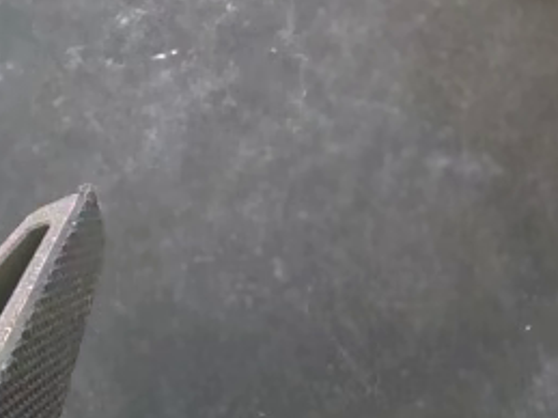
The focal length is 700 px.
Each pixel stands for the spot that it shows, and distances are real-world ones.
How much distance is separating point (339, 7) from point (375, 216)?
100 millimetres

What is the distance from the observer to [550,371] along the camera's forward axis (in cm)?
22.8

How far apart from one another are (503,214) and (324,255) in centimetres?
6.7

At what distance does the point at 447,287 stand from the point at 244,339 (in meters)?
0.07

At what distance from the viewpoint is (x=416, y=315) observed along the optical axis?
0.800 ft

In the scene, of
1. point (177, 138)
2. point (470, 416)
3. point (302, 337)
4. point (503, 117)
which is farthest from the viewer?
point (177, 138)

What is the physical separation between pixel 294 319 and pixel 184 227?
0.06 meters

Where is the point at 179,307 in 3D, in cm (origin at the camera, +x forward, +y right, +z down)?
(25.9, -3.6, 3.7)

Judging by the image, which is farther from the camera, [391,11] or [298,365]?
[391,11]

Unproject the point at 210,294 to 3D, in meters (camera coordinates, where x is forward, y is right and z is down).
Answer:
(0.259, -0.025, 0.032)

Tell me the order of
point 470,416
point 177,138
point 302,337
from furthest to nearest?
point 177,138, point 302,337, point 470,416

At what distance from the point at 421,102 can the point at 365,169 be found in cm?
3.6

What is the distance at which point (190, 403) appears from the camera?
0.794 ft

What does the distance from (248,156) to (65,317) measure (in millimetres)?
173

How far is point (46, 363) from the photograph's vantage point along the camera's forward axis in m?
0.11

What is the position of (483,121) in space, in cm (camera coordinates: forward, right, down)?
(27.1, 8.0, -3.4)

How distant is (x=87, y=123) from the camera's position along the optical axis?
30.3 cm

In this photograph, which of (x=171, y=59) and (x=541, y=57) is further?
(x=171, y=59)

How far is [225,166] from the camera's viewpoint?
283 millimetres

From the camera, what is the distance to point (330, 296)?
0.827 ft

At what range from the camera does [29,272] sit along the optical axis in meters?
0.11

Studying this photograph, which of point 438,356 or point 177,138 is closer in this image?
point 438,356

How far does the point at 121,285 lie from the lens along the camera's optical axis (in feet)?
0.88
